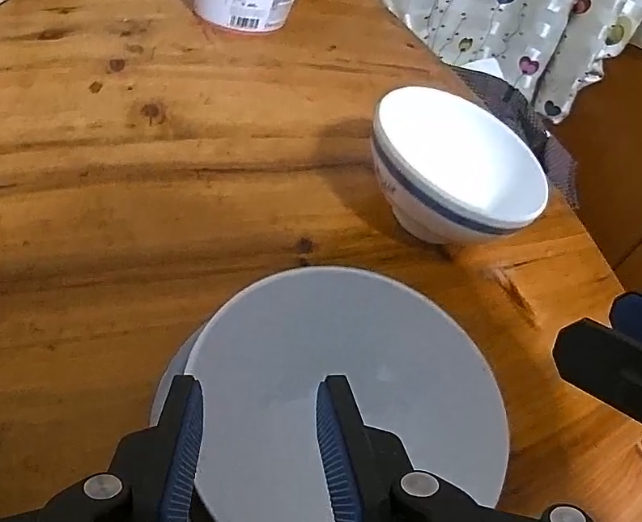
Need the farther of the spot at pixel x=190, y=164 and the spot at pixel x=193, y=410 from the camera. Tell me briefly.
The spot at pixel x=190, y=164.
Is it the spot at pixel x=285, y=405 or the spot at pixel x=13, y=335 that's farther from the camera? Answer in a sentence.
It would be the spot at pixel x=13, y=335.
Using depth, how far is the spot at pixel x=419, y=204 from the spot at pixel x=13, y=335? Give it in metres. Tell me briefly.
Around 0.203 meters, point to point.
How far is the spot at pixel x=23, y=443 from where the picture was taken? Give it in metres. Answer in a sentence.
The camera is 0.160 meters from the spot at pixel x=23, y=443.
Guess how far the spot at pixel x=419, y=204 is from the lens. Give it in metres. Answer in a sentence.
It's 0.249 meters away.
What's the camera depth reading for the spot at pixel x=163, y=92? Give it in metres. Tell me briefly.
Estimated at 0.320 meters.
